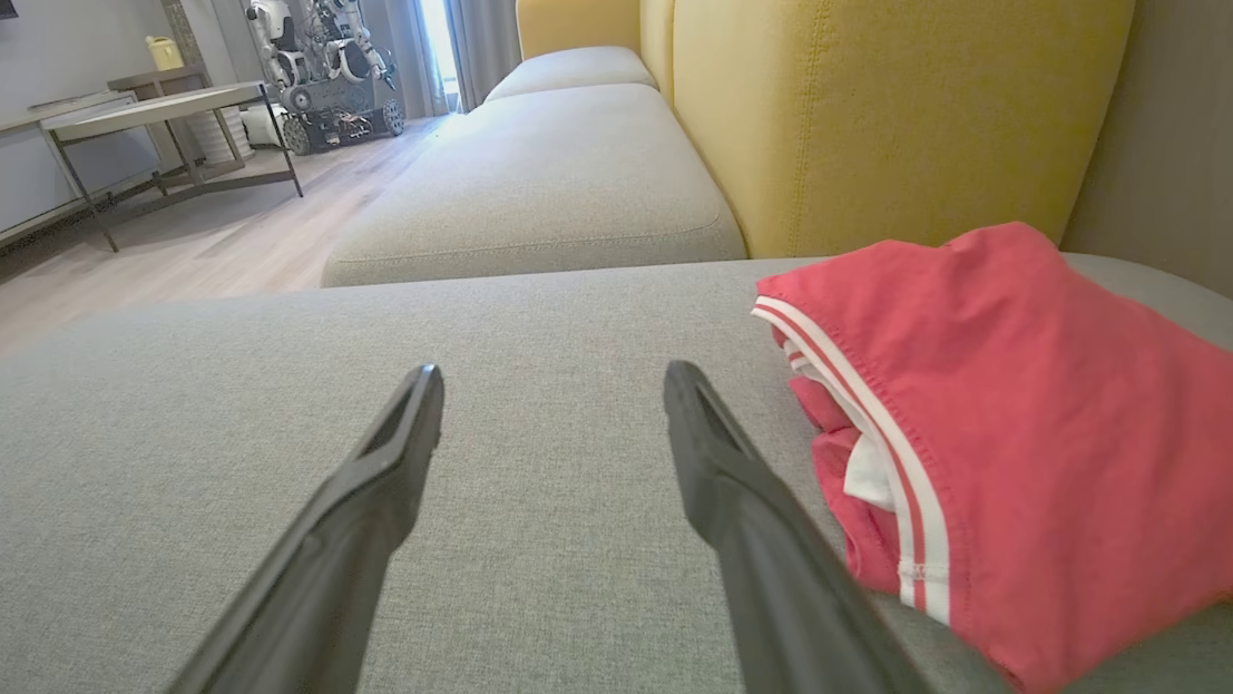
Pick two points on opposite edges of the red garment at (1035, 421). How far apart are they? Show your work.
Physical size ≈ 17.1 cm
Opposite edges: (964, 234), (1122, 647)
Size in the image = √((1122 − 964)² + (647 − 234)²) = 442 px
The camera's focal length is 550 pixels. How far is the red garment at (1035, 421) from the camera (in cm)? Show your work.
Depth = focal length × physical size ÷ size in the image = 550 × 17.1 ÷ 442 = 21.3 cm
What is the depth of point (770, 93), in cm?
58.0
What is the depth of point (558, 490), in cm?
26.4
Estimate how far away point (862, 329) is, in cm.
24.5
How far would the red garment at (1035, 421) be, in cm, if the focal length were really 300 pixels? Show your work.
Depth = focal length × physical size ÷ size in the image = 300 × 17.1 ÷ 442 = 11.6 cm
